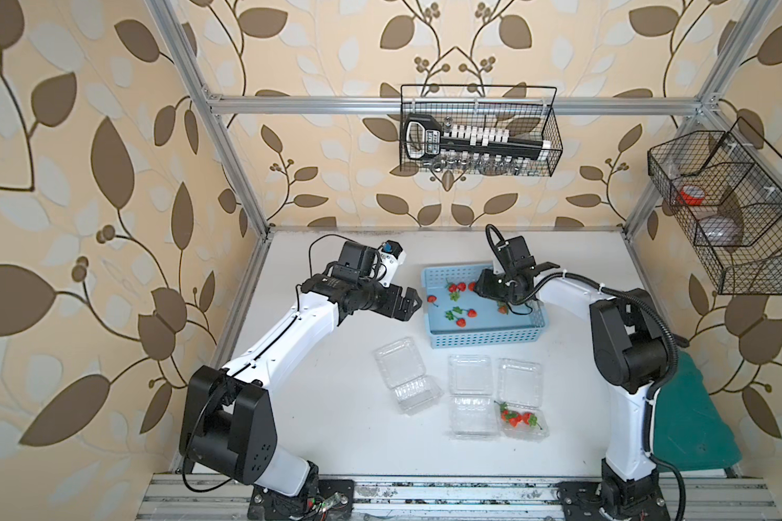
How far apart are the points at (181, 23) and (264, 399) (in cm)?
85.0
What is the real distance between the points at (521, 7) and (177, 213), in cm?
85.6
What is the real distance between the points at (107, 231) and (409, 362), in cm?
65.7
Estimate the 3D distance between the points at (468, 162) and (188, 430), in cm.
73.7
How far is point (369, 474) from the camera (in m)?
0.796
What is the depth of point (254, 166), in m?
1.107
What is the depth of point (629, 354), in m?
0.557
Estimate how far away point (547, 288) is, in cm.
71.9
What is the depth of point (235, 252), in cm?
107.9
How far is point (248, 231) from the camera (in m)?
1.209
